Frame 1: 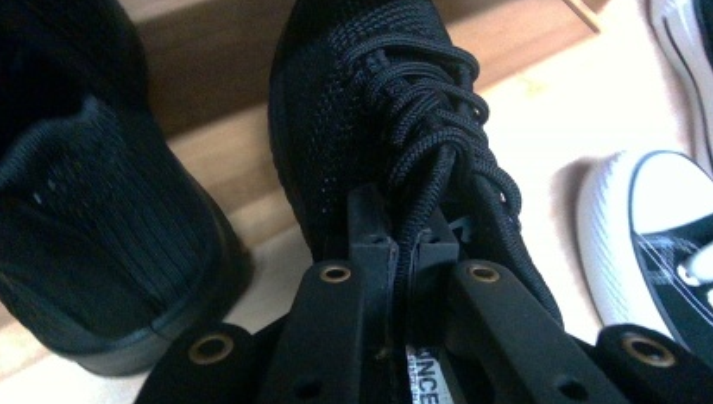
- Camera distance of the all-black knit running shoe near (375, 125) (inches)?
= 4.5
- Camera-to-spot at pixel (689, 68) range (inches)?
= 11.2
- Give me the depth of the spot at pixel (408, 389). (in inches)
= 3.4
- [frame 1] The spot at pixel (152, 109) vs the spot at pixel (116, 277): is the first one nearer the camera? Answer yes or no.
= No
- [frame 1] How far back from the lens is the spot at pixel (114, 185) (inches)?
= 4.2
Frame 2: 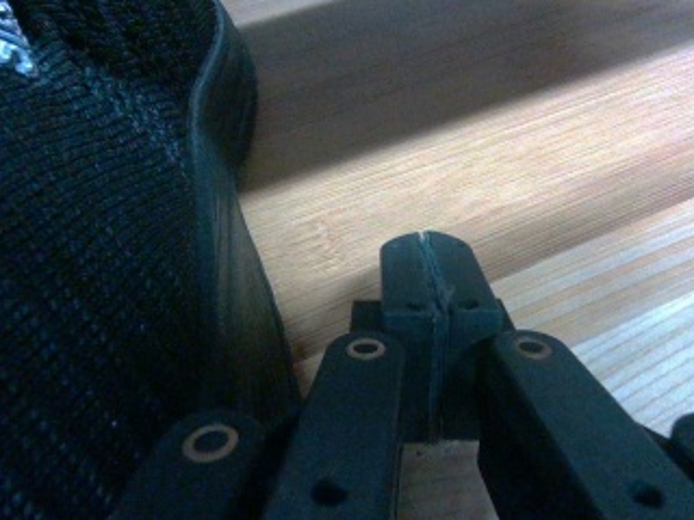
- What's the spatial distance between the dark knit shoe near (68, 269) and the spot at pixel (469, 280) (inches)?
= 2.4
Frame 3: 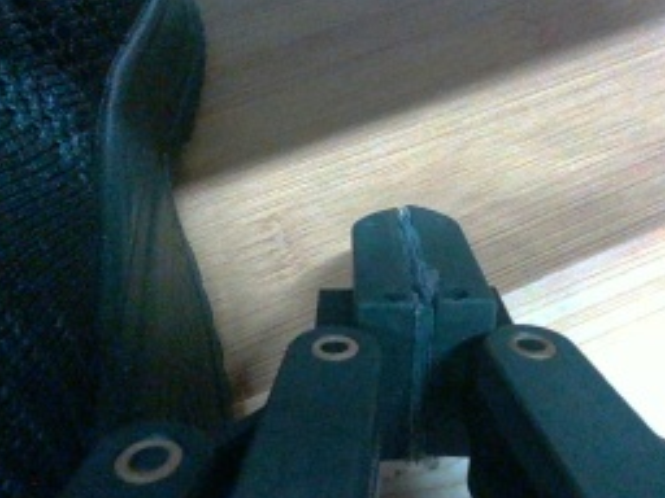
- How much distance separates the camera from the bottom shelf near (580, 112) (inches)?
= 5.4
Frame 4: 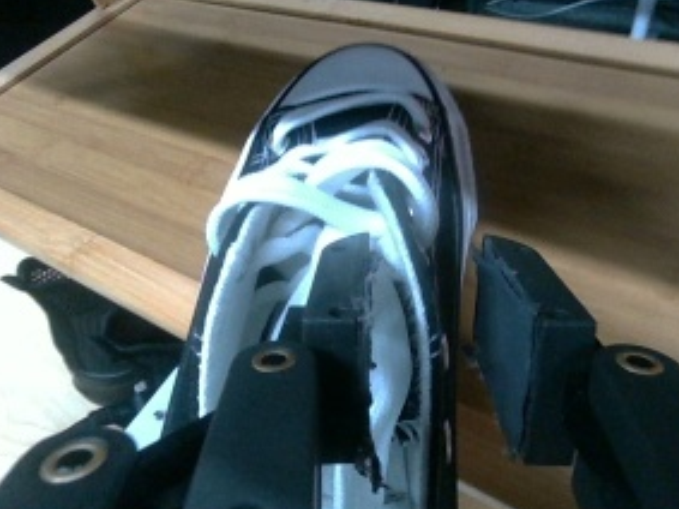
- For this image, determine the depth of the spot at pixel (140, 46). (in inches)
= 13.5
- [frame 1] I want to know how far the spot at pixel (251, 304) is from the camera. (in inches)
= 7.6
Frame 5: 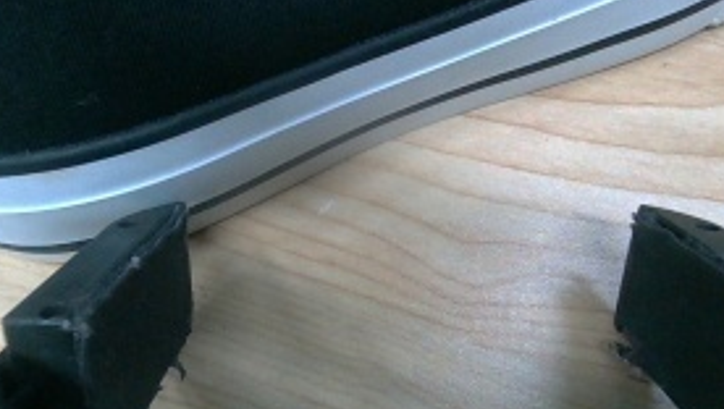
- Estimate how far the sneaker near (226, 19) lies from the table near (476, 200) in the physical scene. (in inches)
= 2.3
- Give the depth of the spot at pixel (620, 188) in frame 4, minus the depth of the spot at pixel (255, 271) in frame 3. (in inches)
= 2.8
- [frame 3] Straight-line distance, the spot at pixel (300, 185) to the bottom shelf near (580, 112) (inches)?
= 2.8
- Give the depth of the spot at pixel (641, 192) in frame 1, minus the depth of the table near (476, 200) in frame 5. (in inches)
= 3.4
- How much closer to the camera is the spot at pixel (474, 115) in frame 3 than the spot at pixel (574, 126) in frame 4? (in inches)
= 3.2
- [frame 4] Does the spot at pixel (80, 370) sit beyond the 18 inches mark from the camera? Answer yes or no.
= No
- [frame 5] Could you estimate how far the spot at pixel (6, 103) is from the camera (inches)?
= 2.9
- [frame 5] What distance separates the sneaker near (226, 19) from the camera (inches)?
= 3.1
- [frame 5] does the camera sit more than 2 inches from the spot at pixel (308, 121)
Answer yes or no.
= Yes
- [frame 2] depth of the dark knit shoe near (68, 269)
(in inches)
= 2.1
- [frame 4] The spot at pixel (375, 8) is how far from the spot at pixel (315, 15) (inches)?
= 1.5
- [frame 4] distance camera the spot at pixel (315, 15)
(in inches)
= 13.0
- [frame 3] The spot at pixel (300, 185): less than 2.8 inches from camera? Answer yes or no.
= No
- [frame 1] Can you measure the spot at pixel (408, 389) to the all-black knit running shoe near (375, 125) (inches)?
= 2.8
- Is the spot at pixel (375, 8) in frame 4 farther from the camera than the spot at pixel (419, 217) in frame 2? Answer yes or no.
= Yes
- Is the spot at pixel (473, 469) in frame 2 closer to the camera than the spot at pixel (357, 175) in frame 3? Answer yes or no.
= Yes
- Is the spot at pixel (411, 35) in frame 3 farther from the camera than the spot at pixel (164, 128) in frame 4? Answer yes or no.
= No
